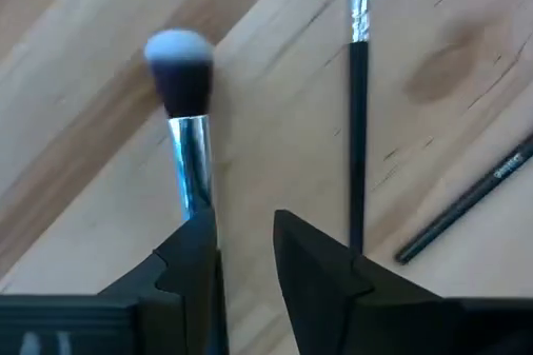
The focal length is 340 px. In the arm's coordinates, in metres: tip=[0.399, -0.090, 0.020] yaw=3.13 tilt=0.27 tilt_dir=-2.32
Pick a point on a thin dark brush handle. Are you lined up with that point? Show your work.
Thin dark brush handle: at (475, 197)
Going straight down, the gripper lands at: (237, 214)
Error right in the picture: about 0.095 m
Error up in the picture: about 0.004 m
Picture right, in the arm's axes = (cos(yaw), sin(yaw)) = (cos(3.13), sin(3.13)) = (-1.000, 0.012)
Picture up, in the arm's axes = (-sin(yaw), cos(yaw)) = (-0.012, -1.000)
Move = error right * picture right + error up * picture up = 0.095 * (-1.000, 0.012) + 0.004 * (-0.012, -1.000) = (-0.095, -0.003) m
Goal = tip + move = (0.399, -0.090) + (-0.095, -0.003) = (0.304, -0.093) m
Distance to move = sqrt((-0.095)^2 + (-0.003)^2) = 0.095 m
Lined up (within 0.02 m)? 0.095 >= 0.02, so no
